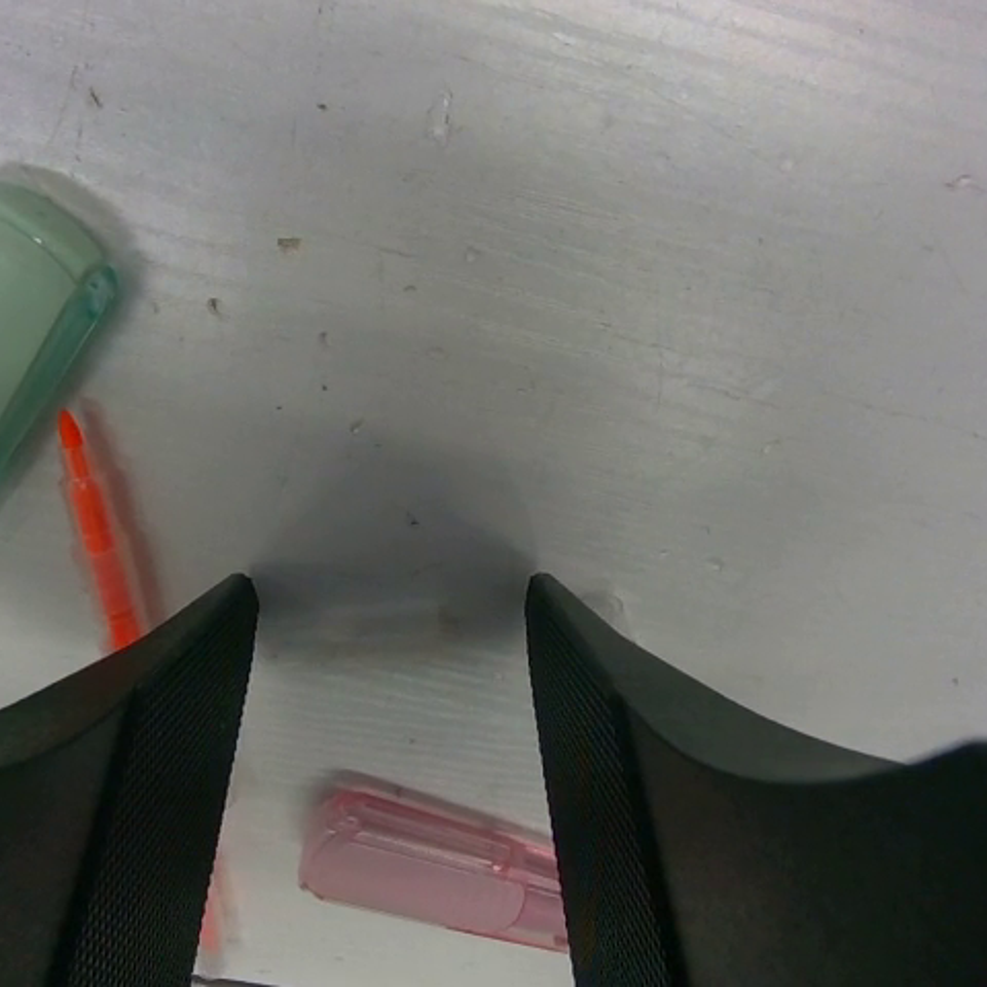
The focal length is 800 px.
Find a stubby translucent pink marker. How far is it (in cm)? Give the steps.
Position in the image: (395, 852)
Endpoints: (430, 921), (456, 809)
Apparent span = √((456 - 430)² + (921 - 809)²) = 115 px
Physical span ≈ 2.6 cm
Depth = focal length × physical span / apparent span = 800 × 2.6 / 115 = 18.1 cm
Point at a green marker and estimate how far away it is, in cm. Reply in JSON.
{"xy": [3, 286], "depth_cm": 11.2}
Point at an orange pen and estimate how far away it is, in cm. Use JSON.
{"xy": [103, 554], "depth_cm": 14.2}
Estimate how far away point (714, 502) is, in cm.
14.3
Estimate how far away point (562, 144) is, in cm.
11.7
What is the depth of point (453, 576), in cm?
15.0
